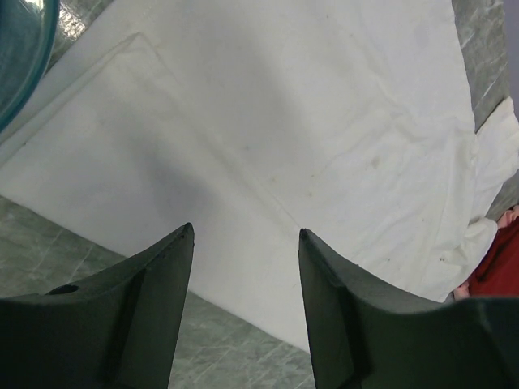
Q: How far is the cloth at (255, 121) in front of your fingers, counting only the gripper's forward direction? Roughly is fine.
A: 12 centimetres
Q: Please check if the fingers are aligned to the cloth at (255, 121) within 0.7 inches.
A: nope
